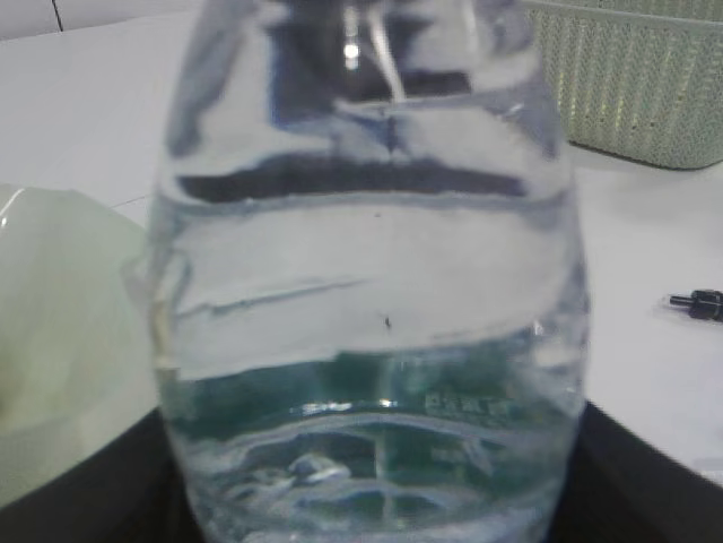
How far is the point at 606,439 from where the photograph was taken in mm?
86

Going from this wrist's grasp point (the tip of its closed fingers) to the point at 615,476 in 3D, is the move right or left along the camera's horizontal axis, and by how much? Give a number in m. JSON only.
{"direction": "right", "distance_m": 0.032}

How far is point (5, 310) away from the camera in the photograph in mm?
222

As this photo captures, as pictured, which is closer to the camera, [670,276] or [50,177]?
[670,276]

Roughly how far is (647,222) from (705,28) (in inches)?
4.58

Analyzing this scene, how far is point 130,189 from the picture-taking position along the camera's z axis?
0.322m

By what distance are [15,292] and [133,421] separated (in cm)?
8.7

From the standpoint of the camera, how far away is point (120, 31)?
64.0 centimetres

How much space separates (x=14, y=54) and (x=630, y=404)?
0.629m

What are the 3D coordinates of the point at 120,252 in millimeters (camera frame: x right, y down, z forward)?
(-92, 0, 213)

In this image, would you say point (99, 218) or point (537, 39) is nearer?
point (99, 218)

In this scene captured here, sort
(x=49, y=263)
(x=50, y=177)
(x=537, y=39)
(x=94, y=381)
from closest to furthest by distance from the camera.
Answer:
(x=94, y=381) → (x=49, y=263) → (x=50, y=177) → (x=537, y=39)

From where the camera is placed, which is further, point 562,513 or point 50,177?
point 50,177

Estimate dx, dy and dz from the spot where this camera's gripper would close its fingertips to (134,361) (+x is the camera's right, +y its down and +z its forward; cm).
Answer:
(-8.3, 0.7, 7.9)

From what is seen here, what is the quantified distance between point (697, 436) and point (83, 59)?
577 mm

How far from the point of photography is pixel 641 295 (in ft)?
0.771

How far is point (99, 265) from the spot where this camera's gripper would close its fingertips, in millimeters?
141

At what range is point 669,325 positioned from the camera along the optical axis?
22.0 cm

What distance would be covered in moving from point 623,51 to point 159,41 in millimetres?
469

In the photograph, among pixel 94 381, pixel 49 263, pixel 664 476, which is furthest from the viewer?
pixel 49 263

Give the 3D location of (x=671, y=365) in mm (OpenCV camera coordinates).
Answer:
(111, 40, 201)

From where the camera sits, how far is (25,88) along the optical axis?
468 mm

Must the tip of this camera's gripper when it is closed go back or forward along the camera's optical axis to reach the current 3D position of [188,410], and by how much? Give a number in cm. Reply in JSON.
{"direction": "back", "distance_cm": 2.6}

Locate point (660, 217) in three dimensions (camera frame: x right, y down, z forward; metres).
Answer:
(0.154, -0.018, 0.289)

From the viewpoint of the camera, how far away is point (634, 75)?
0.346 meters

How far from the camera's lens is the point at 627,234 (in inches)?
10.86

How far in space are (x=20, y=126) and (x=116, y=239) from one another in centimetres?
25.2
